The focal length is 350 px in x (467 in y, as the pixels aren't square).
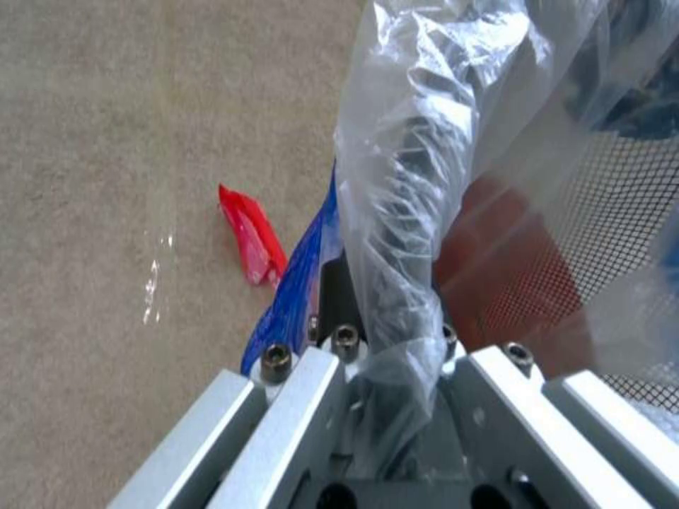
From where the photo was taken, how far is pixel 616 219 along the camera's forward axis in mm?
180

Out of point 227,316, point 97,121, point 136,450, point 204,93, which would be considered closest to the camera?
point 136,450

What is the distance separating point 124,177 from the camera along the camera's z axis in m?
0.519

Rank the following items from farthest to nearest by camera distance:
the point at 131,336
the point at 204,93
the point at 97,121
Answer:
1. the point at 204,93
2. the point at 97,121
3. the point at 131,336

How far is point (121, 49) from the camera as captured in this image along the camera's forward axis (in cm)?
63.4

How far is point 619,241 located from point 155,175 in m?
0.567

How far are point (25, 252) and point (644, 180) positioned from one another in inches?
23.53

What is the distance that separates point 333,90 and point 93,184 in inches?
19.46

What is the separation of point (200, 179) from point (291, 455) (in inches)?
21.89

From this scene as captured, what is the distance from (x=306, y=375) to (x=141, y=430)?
39.2 centimetres

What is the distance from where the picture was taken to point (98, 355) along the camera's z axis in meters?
0.402

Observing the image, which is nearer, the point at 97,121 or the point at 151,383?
the point at 151,383

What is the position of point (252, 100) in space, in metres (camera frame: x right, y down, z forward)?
(-0.173, -0.232, 0.688)

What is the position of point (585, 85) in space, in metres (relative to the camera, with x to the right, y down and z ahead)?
(0.104, -0.054, 0.147)

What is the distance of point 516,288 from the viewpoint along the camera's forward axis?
8.31 inches

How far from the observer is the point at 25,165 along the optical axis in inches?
18.74

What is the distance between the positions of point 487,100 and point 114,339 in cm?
45.8

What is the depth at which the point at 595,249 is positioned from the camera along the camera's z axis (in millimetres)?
191

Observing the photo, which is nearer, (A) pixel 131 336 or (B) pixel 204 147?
(A) pixel 131 336

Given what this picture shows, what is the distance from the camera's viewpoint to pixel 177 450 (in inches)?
2.65

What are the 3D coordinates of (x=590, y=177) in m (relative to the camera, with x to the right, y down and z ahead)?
(0.128, -0.030, 0.176)

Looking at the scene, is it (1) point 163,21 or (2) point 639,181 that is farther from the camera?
(1) point 163,21

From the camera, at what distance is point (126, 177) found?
0.519 metres
